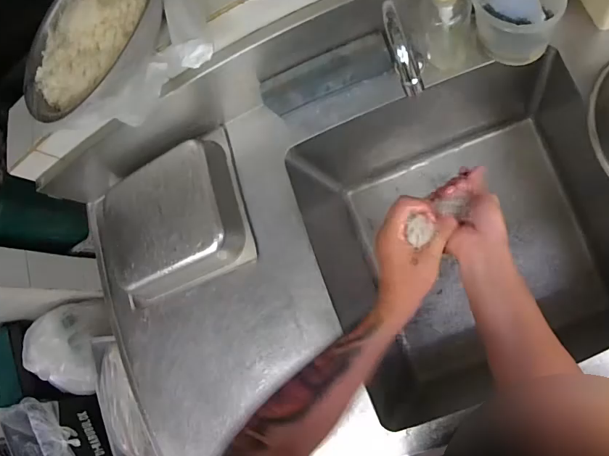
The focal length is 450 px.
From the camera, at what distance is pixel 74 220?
124.2 cm

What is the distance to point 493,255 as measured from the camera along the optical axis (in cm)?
46.8

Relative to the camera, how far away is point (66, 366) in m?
1.30

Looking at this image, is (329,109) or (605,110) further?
(329,109)

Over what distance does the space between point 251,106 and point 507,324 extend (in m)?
0.58

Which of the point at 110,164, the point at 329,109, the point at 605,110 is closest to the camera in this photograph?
the point at 605,110

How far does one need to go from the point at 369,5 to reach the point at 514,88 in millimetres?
471

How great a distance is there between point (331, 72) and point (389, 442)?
1.957ft

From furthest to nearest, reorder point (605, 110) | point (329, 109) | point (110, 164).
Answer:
point (110, 164) → point (329, 109) → point (605, 110)

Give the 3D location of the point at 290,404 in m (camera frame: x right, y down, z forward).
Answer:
(-0.025, 0.189, 0.461)

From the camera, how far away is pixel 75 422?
129.9 cm

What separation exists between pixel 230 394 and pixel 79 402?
0.98 meters

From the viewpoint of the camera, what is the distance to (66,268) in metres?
1.49

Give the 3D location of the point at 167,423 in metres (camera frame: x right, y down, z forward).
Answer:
(-0.288, 0.368, 0.784)

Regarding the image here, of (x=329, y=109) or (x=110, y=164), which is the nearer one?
(x=329, y=109)

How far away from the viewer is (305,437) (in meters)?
0.45

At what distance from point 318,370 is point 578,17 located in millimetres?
682

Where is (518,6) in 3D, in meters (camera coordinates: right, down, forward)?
(0.297, -0.332, 0.546)

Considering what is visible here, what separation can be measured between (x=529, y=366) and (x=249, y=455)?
0.30 meters

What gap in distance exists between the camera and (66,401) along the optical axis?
4.346 feet

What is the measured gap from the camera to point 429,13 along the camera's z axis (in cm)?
55.6

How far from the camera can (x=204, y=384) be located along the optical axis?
76.5cm
